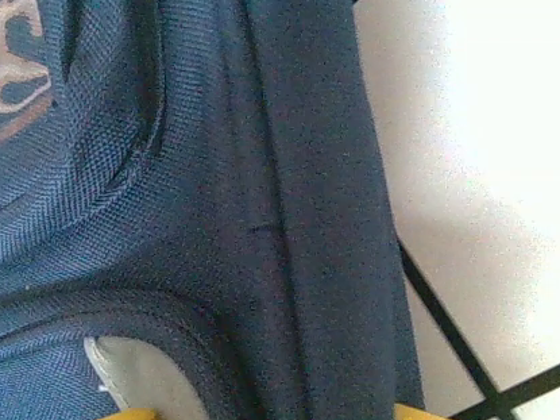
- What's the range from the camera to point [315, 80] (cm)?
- 8.5 centimetres.
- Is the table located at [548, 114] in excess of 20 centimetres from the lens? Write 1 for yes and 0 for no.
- 0
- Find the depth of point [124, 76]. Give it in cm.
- 9.8 centimetres.
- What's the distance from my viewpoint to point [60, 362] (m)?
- 0.103 metres.
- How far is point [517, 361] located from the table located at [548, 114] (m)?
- 0.053 metres.
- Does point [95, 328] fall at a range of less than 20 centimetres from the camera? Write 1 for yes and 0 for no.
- 1
